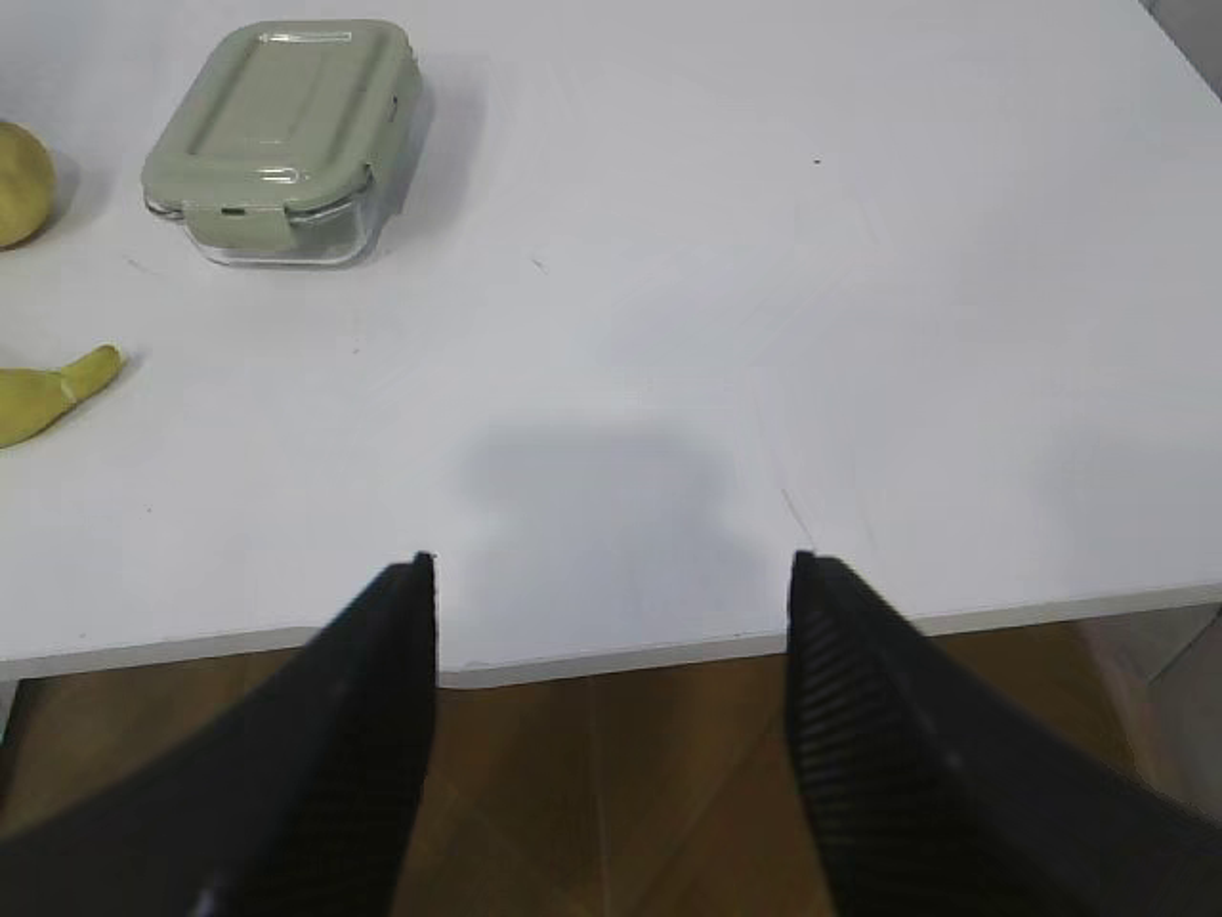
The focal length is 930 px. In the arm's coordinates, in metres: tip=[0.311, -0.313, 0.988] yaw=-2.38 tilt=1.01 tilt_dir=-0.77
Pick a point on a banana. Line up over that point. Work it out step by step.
Banana: at (35, 396)
Going straight down, the gripper lands at: (637, 864)
Gap right in the picture ≈ -0.243 m
Gap up in the picture ≈ 0.183 m
Picture right, in the arm's axes = (cos(yaw), sin(yaw)) = (cos(-2.38), sin(-2.38)) = (-0.724, -0.690)
Picture up, in the arm's axes = (-sin(yaw), cos(yaw)) = (0.690, -0.724)
Move = gap right × picture right + gap up × picture up = -0.243 × (-0.724, -0.690) + 0.183 × (0.690, -0.724) = (0.302, 0.035) m
Goal = tip + move = (0.311, -0.313) + (0.302, 0.035) = (0.613, -0.278) m
Length of the move = √(0.302² + 0.035²) = 0.304 m
Lined up to begin with (within 0.02 m)? 0.304 ≥ 0.02, so no
